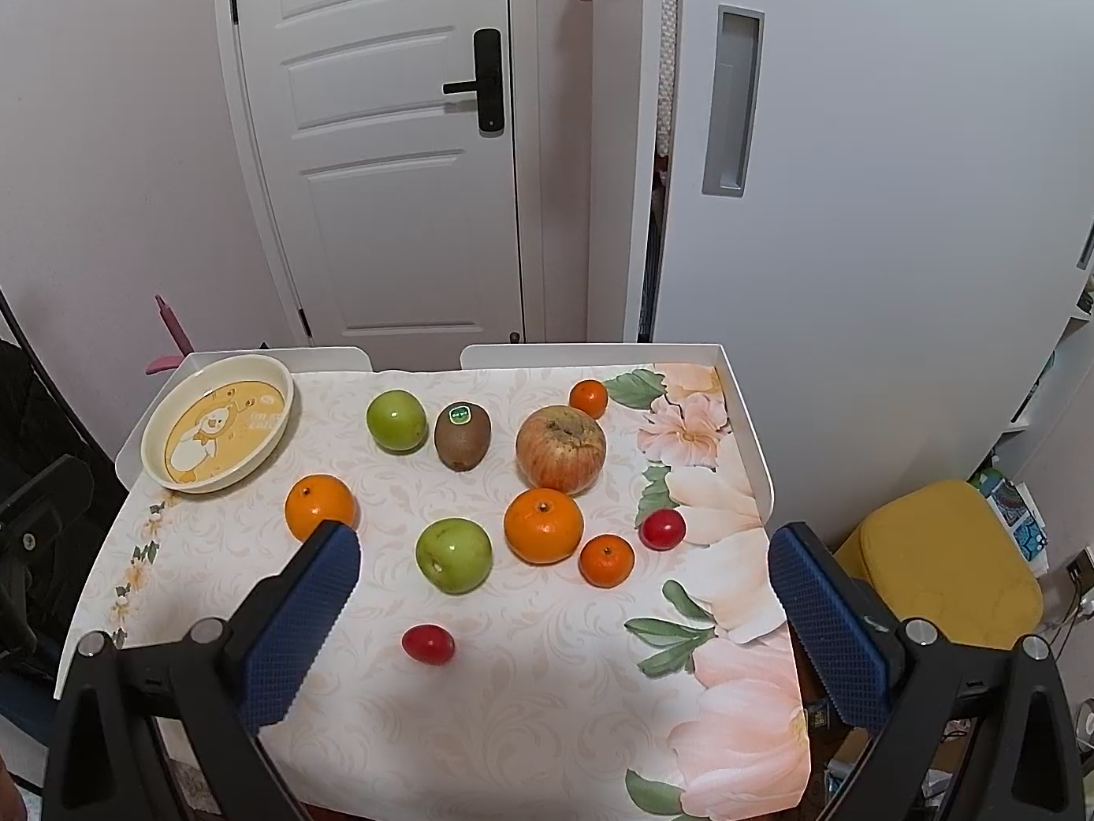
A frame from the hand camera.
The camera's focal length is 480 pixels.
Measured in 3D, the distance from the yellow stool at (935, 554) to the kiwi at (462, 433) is 815 mm.
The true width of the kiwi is 48 mm.
